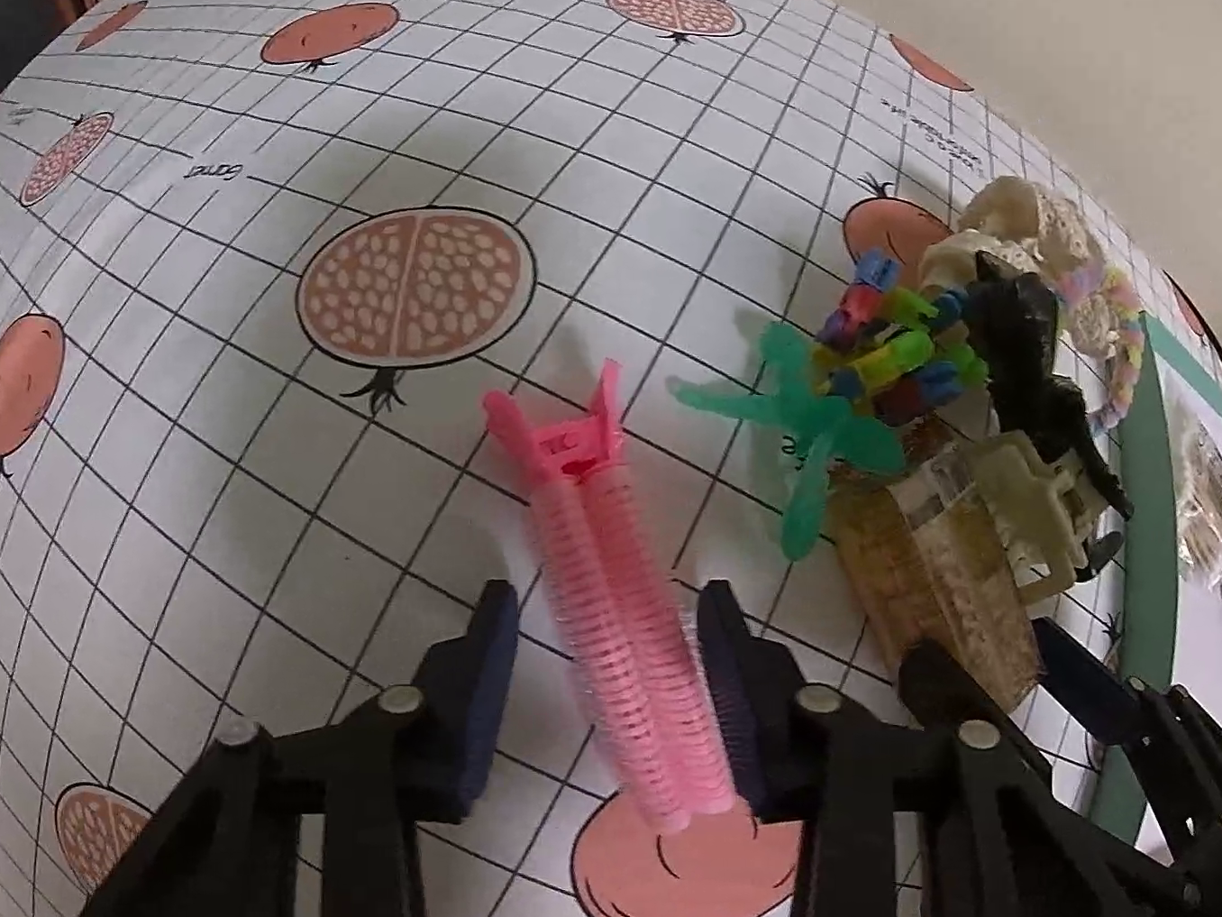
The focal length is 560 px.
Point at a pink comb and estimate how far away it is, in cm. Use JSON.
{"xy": [616, 609], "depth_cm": 11.2}
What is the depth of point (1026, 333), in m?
0.11
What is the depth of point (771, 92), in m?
0.20
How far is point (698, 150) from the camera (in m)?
0.18
